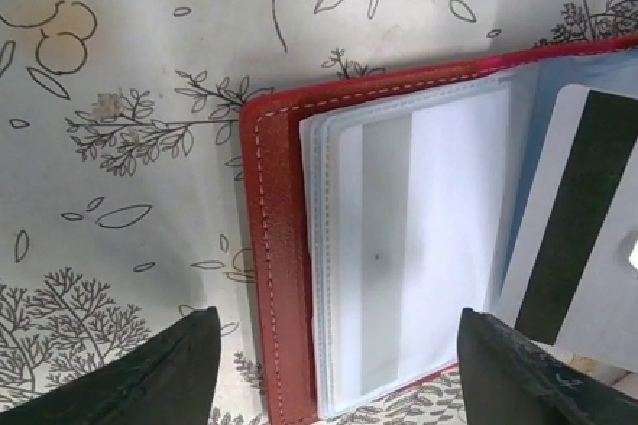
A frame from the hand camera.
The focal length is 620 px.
Do we move right or left to line up with the red cover at 274,112?
left
Along the approach axis only, how far from the fingertips to the red cover at 274,112 (centimetres)? Number only.
2.1
